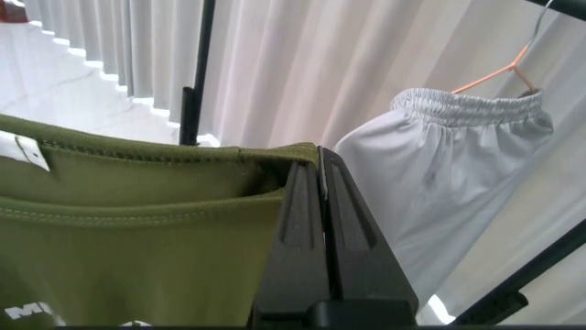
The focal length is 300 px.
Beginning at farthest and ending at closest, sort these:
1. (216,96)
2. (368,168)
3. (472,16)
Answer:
(216,96)
(472,16)
(368,168)

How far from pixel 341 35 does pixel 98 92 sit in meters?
1.56

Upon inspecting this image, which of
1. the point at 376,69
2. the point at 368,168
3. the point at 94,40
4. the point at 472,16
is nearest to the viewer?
the point at 368,168

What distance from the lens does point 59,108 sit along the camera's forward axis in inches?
62.96

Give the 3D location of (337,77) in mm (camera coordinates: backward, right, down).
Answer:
(-1180, 178, -345)

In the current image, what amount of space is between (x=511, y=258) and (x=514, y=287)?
739mm

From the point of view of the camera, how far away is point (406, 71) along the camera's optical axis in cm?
102.5

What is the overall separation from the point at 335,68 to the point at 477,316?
933 millimetres

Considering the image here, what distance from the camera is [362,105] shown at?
1170 mm

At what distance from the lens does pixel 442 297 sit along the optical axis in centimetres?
128.3

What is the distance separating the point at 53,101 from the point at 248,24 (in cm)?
122.1

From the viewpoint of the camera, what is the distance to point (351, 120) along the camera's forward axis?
1.22m

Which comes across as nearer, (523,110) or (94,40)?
(523,110)

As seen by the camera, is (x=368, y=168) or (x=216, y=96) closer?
(x=368, y=168)

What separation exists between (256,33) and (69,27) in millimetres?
1626

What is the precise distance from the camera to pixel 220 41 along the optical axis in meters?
1.42

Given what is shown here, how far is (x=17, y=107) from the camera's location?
4.953 feet

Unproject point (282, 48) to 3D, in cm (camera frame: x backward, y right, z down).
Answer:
(-125.4, -4.3, -49.1)

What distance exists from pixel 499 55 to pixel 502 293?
0.70 meters

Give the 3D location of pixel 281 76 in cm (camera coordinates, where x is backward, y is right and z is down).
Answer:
(-132.4, -5.0, -39.1)

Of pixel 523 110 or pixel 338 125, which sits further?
pixel 338 125

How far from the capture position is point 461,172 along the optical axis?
1.378ft

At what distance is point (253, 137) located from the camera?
152.1cm
